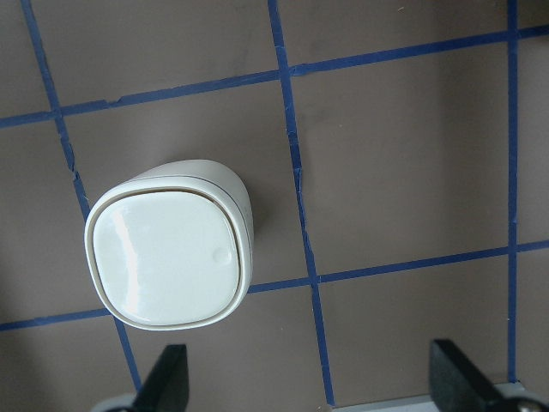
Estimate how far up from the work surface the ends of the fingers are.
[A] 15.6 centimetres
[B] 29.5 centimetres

[B]

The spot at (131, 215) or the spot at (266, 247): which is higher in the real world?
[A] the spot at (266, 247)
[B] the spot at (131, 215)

[B]

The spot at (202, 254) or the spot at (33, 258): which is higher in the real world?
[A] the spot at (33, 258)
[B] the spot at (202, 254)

[B]

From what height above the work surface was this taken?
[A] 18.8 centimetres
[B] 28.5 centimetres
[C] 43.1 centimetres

[C]

